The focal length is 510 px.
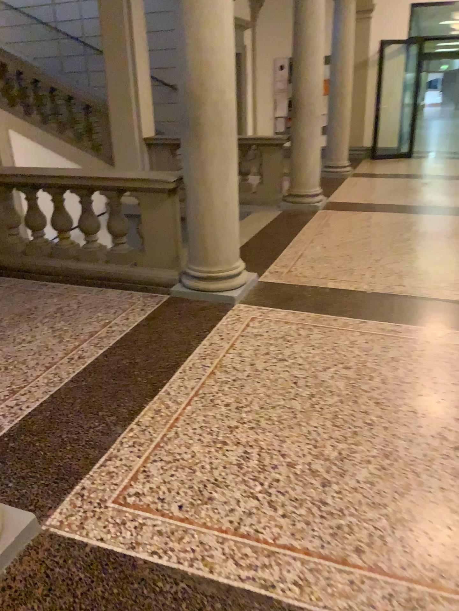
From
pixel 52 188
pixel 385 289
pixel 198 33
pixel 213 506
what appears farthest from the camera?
pixel 52 188

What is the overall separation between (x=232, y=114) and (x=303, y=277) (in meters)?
1.40

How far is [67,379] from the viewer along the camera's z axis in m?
2.76

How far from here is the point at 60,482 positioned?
6.62 feet

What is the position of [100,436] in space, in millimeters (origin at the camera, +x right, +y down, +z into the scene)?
(-575, 621, 2287)

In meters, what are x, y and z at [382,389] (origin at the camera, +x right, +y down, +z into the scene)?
(0.78, 0.46, 2.59)

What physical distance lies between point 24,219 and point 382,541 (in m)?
3.89

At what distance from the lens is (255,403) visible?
2.51 metres

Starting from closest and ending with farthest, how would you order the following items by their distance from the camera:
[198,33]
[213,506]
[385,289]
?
[213,506]
[198,33]
[385,289]

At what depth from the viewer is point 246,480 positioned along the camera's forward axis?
6.60 feet

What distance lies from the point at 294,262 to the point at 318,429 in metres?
2.35

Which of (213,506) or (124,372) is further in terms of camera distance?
(124,372)

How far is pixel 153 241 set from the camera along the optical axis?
3.96 m

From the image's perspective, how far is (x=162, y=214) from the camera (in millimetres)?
3879

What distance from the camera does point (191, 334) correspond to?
10.6 ft

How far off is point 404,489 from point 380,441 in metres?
0.29

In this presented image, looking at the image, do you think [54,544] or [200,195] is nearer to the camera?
[54,544]

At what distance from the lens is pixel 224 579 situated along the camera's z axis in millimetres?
1609

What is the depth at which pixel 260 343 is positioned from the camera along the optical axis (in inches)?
121

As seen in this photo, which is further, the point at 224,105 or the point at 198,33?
the point at 224,105

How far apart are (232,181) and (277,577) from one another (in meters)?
2.62

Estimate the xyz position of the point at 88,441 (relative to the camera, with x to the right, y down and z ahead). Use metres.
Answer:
(-0.62, 0.63, 2.26)

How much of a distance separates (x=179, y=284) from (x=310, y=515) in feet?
7.75
